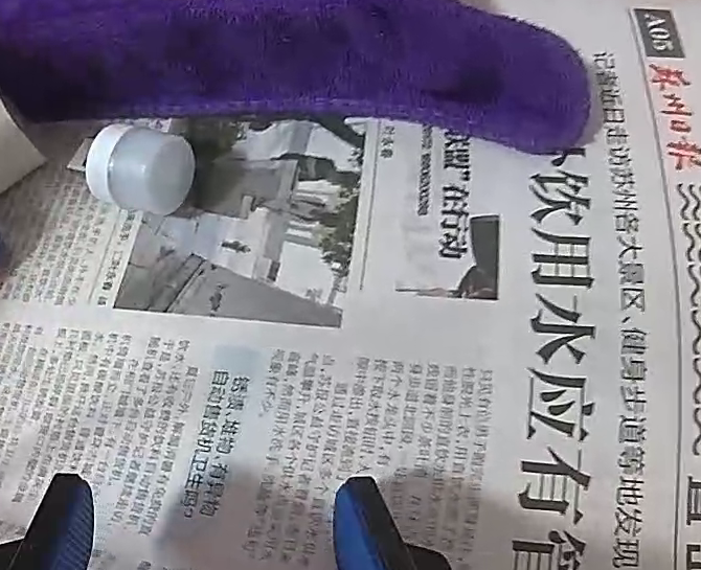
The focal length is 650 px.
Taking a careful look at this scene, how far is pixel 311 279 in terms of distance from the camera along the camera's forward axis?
0.156 metres

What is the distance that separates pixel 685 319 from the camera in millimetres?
138

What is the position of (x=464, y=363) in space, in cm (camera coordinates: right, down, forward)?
(2.5, 1.7, 14.1)

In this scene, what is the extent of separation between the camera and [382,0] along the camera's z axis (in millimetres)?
145

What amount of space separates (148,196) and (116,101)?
44 millimetres

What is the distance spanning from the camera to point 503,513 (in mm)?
124

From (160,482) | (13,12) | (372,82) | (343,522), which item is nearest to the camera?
(343,522)

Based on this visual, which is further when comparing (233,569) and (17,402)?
(17,402)

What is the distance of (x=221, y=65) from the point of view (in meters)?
0.165

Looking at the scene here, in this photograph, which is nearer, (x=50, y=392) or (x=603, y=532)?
(x=603, y=532)

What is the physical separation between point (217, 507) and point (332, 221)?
76 mm

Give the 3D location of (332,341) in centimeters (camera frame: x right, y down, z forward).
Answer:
(-0.4, 1.3, 14.8)

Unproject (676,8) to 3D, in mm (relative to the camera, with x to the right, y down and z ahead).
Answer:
(107, -87, 173)

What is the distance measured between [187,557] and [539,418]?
0.080 metres

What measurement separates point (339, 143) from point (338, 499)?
98 millimetres

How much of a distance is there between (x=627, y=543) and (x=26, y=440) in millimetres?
143

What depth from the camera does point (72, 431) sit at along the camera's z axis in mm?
144

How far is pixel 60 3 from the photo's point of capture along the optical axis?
219mm

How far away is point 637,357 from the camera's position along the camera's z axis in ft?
0.446

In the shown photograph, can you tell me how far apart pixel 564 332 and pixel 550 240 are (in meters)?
0.023

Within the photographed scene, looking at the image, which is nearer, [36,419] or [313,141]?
[36,419]

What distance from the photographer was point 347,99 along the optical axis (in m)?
0.170

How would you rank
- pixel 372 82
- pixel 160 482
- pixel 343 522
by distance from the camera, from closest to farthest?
pixel 343 522, pixel 160 482, pixel 372 82
